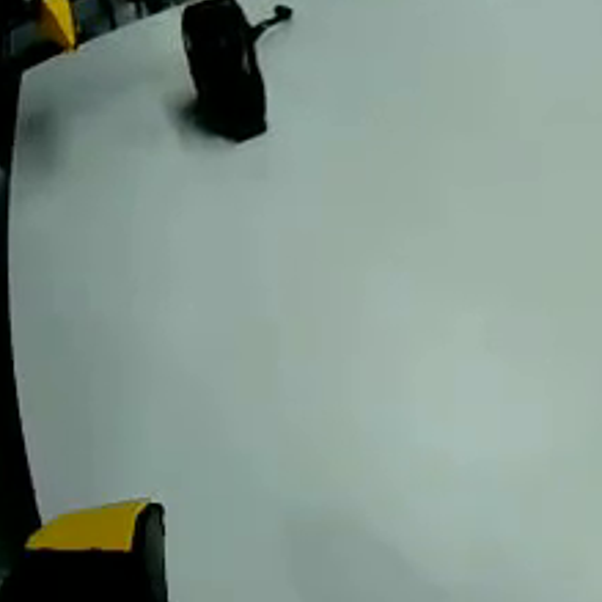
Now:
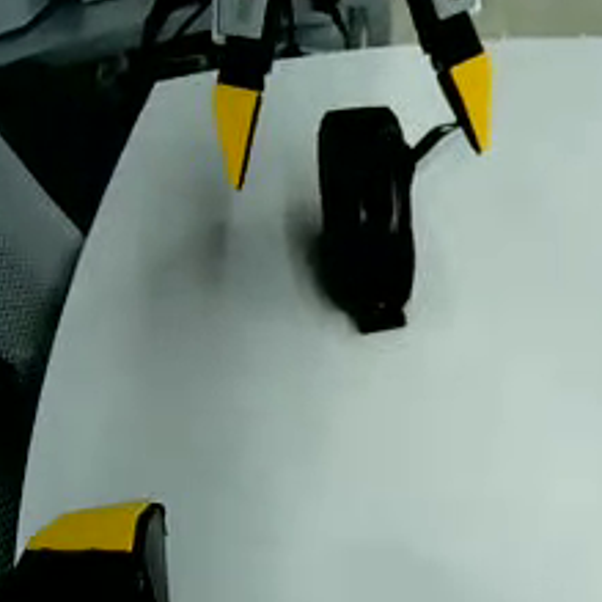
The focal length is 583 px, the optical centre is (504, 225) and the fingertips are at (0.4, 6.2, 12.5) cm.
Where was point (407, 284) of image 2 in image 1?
[263, 107]
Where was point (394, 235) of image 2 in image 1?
[248, 74]
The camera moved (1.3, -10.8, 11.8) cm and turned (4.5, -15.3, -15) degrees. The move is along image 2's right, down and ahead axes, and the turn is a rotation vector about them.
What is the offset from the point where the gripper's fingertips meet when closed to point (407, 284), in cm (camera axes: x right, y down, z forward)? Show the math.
Same point in image 1: (263, 107)
Lens distortion: too large to triangulate
Depth by eye ~ 28.5 cm
Right of the camera = (x - centre x) * depth / focal length = (407 - 504) * 28.5 / 583 = -4.7 cm
Down from the camera = (y - centre y) * depth / focal length = (284 - 225) * 28.5 / 583 = 2.9 cm
From the fingertips = (right, down, depth) - fingertips = (-4.7, 2.9, 28.5) - (0.4, 6.2, 12.5) = (-5.1, -3.3, 16.0) cm
Between the fingers? no
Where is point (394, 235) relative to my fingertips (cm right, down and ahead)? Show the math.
Same point in image 1: (248, 74)
Lens distortion: too large to triangulate
Depth by eye ~ 28.0 cm
Right of the camera = (x - centre x) * depth / focal length = (394 - 504) * 28.0 / 583 = -5.3 cm
Down from the camera = (y - centre y) * depth / focal length = (235 - 225) * 28.0 / 583 = 0.5 cm
From the fingertips = (right, down, depth) - fingertips = (-5.3, 0.5, 28.0) - (0.4, 6.2, 12.5) = (-5.7, -5.7, 15.5) cm
Between the fingers? no
